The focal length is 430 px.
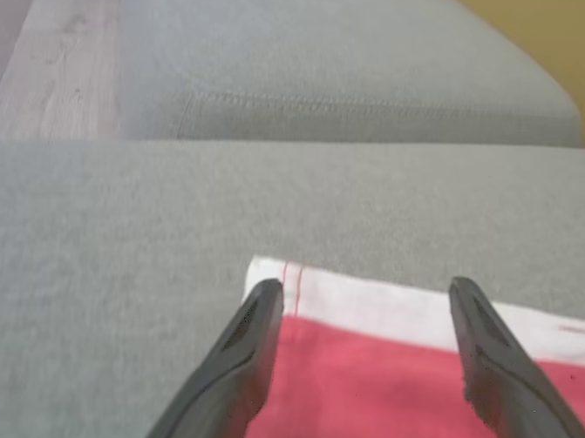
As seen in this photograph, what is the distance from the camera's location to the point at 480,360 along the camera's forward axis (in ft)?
0.249

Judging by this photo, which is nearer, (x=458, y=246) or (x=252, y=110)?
(x=458, y=246)

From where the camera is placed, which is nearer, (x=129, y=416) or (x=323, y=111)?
(x=129, y=416)

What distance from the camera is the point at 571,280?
0.630 ft

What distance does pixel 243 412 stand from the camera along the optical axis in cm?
7.7

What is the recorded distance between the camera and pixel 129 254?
0.176 m

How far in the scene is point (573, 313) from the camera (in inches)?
6.83

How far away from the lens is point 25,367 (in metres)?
0.135

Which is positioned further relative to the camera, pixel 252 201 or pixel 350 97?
pixel 350 97

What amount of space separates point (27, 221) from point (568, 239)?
264 millimetres

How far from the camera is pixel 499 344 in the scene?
0.078 metres

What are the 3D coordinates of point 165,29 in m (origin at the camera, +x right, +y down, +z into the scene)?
(-0.124, -0.189, 0.465)

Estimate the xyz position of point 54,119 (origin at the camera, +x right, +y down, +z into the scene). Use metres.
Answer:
(-0.457, -0.191, 0.921)

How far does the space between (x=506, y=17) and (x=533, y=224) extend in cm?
67.0

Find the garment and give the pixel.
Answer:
(371, 430)

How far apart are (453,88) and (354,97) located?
12.7cm

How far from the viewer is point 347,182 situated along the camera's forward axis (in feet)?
0.795

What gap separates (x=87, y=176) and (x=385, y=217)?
0.474 ft
